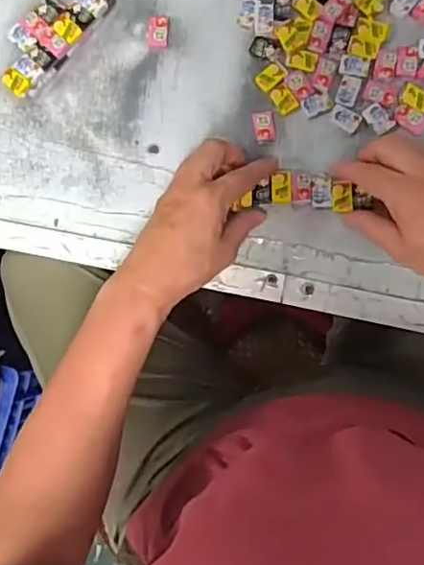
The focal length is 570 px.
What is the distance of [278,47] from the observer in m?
0.488

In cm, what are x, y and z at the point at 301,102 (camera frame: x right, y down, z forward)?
(7.8, -15.8, 48.7)

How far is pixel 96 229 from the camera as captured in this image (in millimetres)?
514

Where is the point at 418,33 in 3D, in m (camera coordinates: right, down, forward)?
(0.179, -0.216, 0.478)

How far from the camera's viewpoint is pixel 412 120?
18.70 inches

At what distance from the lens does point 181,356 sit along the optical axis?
0.542 m

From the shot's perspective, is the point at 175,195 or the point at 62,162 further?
the point at 62,162

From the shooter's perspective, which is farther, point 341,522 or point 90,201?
point 90,201

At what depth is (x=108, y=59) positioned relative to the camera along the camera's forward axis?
1.687 feet

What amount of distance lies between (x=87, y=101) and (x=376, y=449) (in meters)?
0.379

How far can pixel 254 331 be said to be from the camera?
0.663 m

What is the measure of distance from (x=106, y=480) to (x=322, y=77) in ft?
1.206

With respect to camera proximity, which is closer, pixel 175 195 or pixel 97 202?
pixel 175 195

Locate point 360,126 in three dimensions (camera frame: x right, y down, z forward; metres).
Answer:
(0.127, -0.135, 0.480)

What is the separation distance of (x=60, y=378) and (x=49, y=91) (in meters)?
0.271

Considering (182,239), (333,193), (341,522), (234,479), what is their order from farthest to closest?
(333,193)
(182,239)
(234,479)
(341,522)

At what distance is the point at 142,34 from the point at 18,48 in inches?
4.48

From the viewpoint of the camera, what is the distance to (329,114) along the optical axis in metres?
0.484

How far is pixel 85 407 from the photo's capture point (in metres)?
0.395

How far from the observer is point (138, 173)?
512 millimetres

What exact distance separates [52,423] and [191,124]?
10.99 inches

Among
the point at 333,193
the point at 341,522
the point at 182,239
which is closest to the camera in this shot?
the point at 341,522

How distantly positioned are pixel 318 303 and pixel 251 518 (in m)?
0.221
